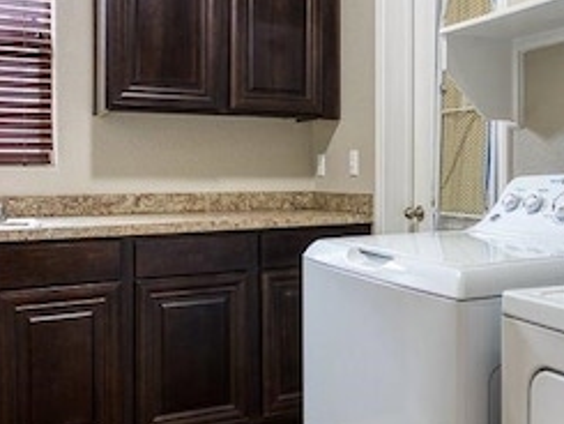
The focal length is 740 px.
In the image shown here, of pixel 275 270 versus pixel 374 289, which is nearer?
pixel 374 289

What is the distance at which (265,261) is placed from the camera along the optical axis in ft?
9.80

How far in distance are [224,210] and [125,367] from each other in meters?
0.97

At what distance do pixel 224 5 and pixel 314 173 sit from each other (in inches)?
37.1

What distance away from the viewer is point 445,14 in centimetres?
284

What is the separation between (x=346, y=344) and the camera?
1.50 m

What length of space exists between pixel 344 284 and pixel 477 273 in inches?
16.0

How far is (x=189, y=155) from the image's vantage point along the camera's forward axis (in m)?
3.50

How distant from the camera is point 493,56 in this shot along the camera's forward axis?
2.16m

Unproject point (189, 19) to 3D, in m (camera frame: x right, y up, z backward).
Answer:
(-0.36, 0.78, -3.11)

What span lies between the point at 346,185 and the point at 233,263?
2.40ft

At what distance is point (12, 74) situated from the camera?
10.6 feet

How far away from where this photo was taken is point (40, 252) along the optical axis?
8.79 ft

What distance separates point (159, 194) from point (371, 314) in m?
2.19

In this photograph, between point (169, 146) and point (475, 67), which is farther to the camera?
point (169, 146)

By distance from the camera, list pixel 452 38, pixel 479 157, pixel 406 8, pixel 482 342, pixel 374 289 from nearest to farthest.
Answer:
pixel 482 342
pixel 374 289
pixel 452 38
pixel 479 157
pixel 406 8

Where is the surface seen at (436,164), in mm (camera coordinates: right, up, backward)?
(619, 188, -2897)

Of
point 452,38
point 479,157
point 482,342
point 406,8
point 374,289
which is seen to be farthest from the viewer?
point 406,8

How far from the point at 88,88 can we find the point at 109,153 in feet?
0.93

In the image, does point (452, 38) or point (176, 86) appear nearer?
point (452, 38)

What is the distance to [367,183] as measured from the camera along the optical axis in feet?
10.5

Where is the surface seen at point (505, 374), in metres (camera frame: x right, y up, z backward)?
(0.34, -0.25, -1.09)

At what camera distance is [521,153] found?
2185 mm
